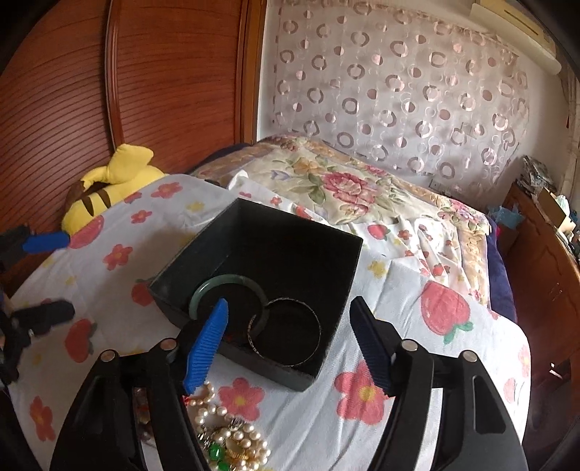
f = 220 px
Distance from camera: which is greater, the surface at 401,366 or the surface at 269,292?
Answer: surface at 269,292
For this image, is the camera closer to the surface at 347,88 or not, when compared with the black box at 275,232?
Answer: No
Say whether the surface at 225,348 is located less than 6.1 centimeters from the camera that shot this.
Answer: No
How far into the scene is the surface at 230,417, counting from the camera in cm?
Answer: 12.1
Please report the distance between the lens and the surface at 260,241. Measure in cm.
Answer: 22.7
